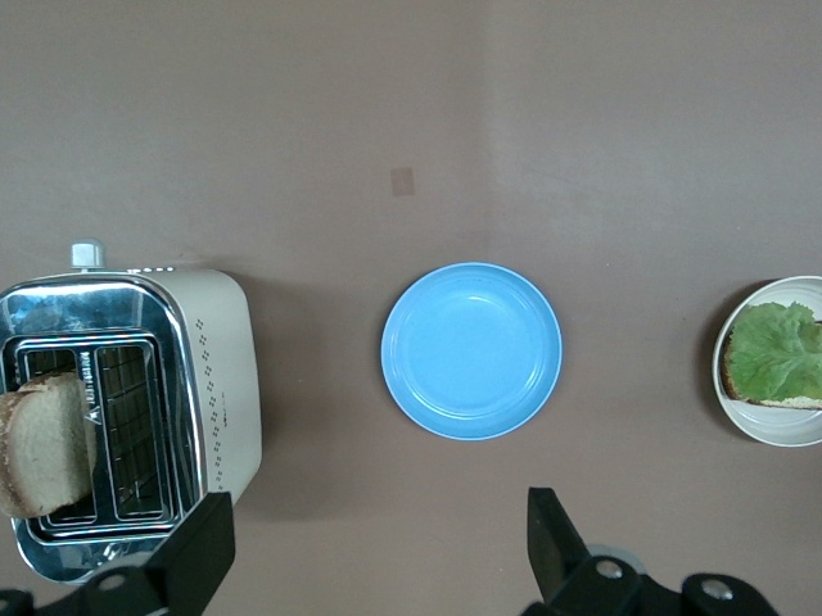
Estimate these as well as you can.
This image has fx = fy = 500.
> Operator question: is the blue plate seen at [472, 348] on the right of the gripper? Yes or no?
yes
> Give a pixel on the toaster, and its distance along the optical axis in mm.
[226, 384], 451 millimeters
